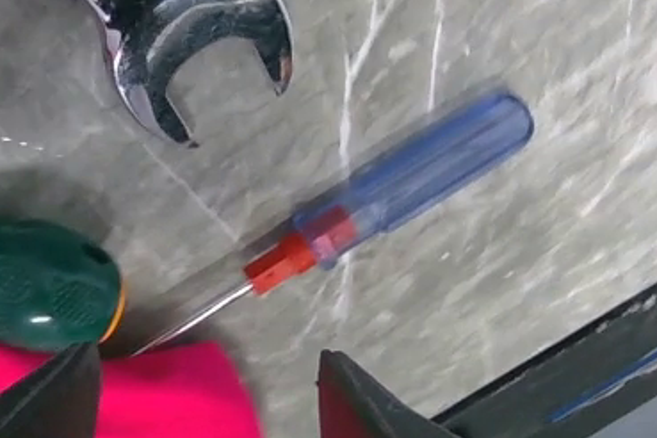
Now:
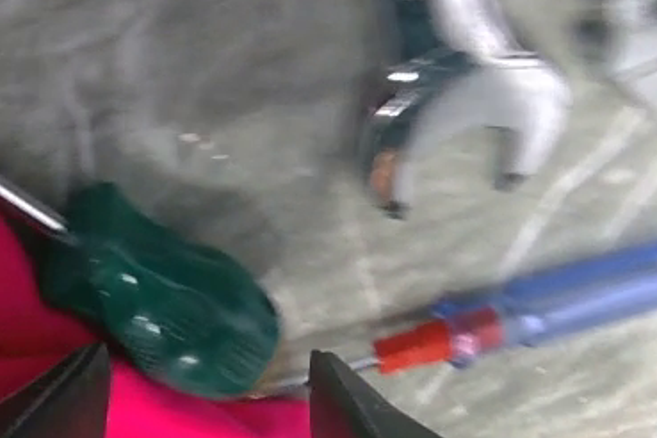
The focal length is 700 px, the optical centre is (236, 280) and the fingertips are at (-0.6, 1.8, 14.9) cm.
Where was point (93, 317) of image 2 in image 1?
out of view
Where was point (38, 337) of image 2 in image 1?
out of view
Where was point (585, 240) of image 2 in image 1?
[408, 117]
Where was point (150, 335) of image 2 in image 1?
out of view
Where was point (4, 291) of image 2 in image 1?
out of view
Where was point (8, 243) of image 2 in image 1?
out of view
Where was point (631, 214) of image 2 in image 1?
[437, 80]
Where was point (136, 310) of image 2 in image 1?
out of view
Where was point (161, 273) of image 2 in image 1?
out of view
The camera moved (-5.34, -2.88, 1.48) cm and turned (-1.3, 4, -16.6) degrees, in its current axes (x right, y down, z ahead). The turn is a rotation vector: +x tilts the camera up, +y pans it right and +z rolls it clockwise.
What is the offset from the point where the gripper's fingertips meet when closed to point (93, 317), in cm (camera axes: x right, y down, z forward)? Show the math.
In image 1: out of view, so can't triangulate
Depth by eye ≈ 14.6 cm
Right of the camera = (x − centre x) × depth ÷ focal length = (93 − 236) × 14.6 ÷ 700 = -3.0 cm
Down from the camera = (y − centre y) × depth ÷ focal length = (317 − 280) × 14.6 ÷ 700 = 0.8 cm
Offset = (right, down, depth) − fingertips = (-3.0, 0.8, 14.6) − (-0.6, 1.8, 14.9) = (-2.4, -1.0, -0.3) cm
If I closed now, would that point be between the fingertips? maybe
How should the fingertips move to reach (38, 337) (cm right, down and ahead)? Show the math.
In image 1: out of view, so can't triangulate
Depth by eye ≈ 13.7 cm
Right of the camera = (x − centre x) × depth ÷ focal length = (38 − 236) × 13.7 ÷ 700 = -3.9 cm
Down from the camera = (y − centre y) × depth ÷ focal length = (337 − 280) × 13.7 ÷ 700 = 1.1 cm
Offset = (right, down, depth) − fingertips = (-3.9, 1.1, 13.7) − (-0.6, 1.8, 14.9) = (-3.3, -0.7, -1.2) cm
If I closed now, would that point be between the fingertips? maybe
